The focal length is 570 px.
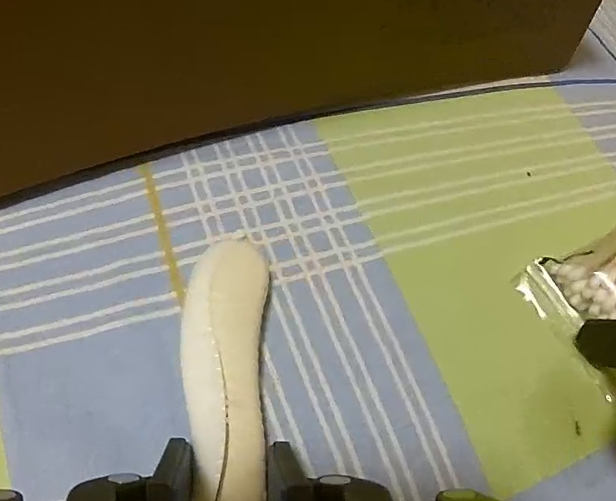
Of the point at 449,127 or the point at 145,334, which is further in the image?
the point at 449,127

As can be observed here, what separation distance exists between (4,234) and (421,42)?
0.177 metres

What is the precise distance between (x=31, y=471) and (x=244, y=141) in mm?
144

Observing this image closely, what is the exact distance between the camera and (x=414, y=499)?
15.7 centimetres

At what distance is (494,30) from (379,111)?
0.214ft

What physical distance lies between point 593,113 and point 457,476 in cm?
21.1

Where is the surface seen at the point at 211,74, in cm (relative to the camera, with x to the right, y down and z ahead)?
(-3.2, -6.1, 18.9)

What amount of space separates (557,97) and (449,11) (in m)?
0.099

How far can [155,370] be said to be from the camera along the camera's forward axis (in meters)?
0.167

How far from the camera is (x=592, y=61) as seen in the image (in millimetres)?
302

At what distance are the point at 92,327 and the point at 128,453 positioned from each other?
43 millimetres

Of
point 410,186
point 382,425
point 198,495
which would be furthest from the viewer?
point 410,186

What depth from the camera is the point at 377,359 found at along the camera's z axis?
0.180 meters

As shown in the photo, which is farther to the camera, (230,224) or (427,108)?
(427,108)

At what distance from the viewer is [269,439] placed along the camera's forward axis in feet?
0.525

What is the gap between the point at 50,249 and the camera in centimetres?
18.5

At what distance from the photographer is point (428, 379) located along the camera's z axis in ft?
0.587

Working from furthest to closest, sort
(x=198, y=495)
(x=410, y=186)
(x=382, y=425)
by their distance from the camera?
1. (x=410, y=186)
2. (x=382, y=425)
3. (x=198, y=495)

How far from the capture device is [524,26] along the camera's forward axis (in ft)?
0.777

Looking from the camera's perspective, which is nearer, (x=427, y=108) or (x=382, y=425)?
(x=382, y=425)

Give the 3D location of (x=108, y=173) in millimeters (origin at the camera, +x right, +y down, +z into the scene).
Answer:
(-74, -30, 205)

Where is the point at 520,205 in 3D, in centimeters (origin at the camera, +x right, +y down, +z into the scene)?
(8.9, -2.0, 22.7)

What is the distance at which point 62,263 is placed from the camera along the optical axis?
183mm
